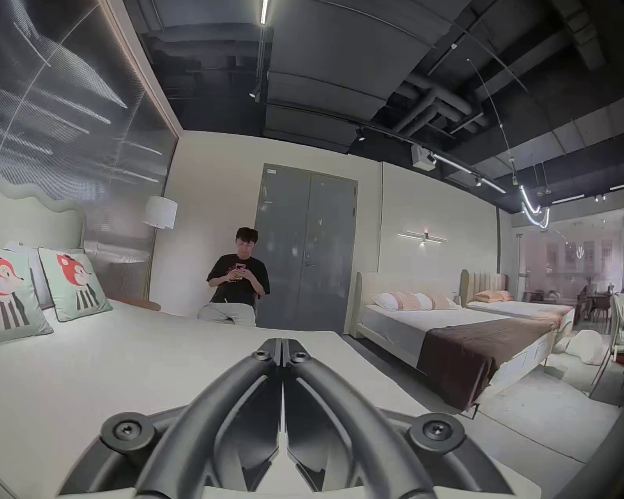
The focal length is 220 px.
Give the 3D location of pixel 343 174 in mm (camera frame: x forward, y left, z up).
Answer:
(3303, -505, 1160)

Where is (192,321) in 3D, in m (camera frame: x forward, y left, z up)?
(1.180, 0.720, -0.447)

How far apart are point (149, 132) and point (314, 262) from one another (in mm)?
2765

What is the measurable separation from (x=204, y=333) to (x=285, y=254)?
2.026 meters

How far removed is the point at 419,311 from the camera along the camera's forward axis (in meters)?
2.716

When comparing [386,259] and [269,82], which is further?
[386,259]

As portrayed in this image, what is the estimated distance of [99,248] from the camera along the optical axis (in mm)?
1349

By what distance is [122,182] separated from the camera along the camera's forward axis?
1.603 meters

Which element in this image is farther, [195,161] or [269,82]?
[195,161]

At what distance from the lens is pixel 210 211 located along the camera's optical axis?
9.032ft

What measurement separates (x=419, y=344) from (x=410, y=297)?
3.869ft

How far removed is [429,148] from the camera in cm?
273.0

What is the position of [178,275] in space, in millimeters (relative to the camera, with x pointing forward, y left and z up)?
(2555, 1746, -351)

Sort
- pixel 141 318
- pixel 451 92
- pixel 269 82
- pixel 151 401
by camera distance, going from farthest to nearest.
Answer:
pixel 451 92 > pixel 269 82 > pixel 141 318 > pixel 151 401

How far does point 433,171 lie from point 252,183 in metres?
3.435

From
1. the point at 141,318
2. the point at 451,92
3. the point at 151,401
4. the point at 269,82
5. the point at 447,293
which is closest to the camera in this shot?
the point at 151,401

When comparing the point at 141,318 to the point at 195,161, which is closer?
the point at 141,318

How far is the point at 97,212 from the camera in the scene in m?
1.263

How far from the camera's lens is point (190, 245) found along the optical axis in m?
2.635

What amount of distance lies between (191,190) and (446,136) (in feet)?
16.206

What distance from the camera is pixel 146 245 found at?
228.0 cm

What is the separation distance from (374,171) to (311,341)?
3.049 m

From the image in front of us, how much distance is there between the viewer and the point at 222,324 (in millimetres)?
1250
